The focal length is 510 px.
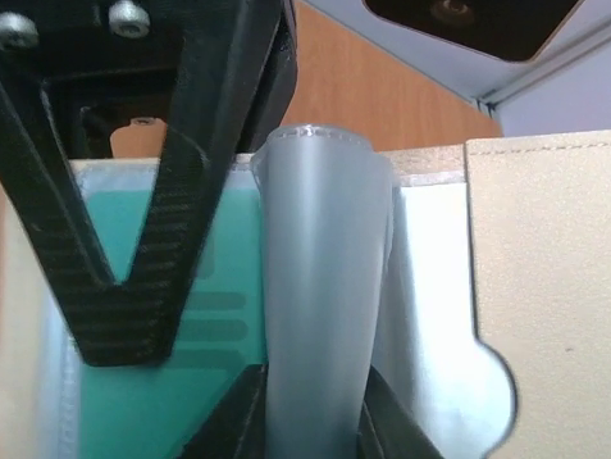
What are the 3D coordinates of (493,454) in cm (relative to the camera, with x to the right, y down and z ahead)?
(3.6, 4.3, 9.7)

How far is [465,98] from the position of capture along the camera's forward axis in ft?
2.633

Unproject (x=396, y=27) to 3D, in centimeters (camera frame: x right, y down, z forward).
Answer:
(12.7, -28.0, 68.8)

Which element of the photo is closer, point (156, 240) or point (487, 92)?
point (156, 240)

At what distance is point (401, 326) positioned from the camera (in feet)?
0.334

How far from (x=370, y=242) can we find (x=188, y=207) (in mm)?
32

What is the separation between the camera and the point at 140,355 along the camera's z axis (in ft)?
0.293

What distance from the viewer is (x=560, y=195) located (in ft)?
0.328

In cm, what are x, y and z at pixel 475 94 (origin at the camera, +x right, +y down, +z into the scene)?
(28.4, -22.5, 82.9)

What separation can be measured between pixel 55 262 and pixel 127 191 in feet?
0.059

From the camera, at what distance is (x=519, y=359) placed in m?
0.098

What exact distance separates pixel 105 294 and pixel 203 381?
0.023 m

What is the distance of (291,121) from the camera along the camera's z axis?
0.484 meters

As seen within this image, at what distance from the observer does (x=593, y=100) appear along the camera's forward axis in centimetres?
69.7

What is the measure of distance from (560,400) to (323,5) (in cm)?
65.7

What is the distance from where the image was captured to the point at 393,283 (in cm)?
10.2

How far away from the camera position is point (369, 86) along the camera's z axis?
0.585 m

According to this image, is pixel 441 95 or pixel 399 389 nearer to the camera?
pixel 399 389

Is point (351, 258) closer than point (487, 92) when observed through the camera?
Yes

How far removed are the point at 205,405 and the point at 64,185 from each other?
0.158 feet

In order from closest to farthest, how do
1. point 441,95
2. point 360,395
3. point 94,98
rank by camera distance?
point 360,395 → point 94,98 → point 441,95

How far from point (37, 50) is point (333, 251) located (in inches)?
2.67

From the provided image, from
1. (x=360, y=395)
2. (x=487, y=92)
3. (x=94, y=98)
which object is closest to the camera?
(x=360, y=395)
